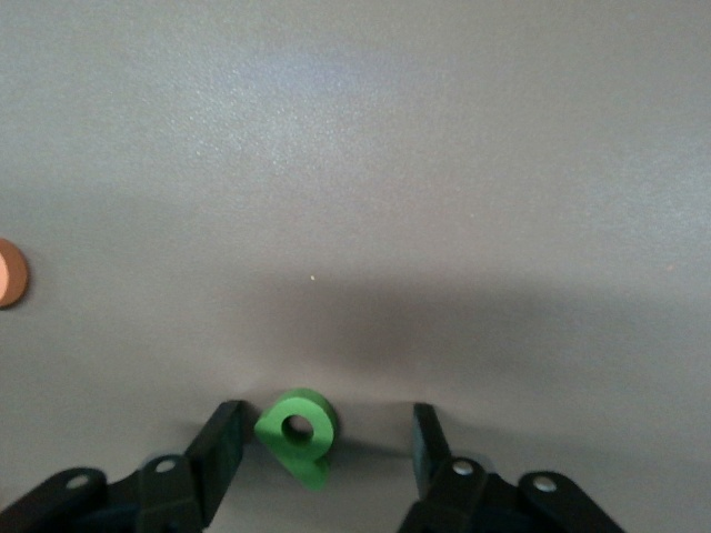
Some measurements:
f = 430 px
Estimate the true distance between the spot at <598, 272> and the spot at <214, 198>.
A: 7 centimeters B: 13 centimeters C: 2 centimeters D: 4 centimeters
B
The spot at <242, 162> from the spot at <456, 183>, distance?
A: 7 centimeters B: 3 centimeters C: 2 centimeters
A
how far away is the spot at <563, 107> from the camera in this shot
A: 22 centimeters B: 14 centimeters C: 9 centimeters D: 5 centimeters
B
